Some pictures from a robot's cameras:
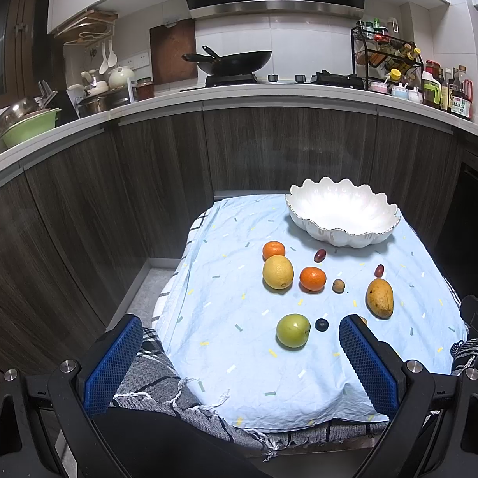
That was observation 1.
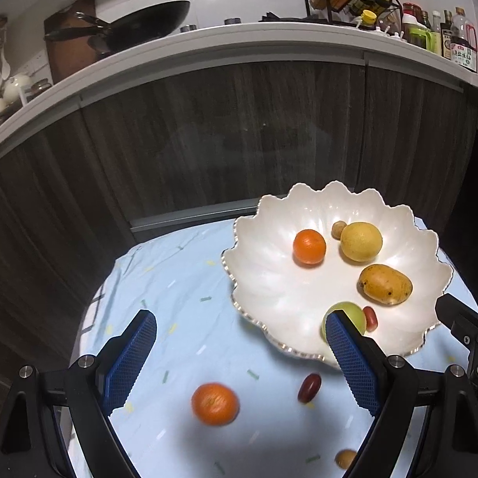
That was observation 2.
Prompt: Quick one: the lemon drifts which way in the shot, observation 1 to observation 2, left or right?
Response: Right.

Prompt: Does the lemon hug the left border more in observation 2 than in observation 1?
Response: No.

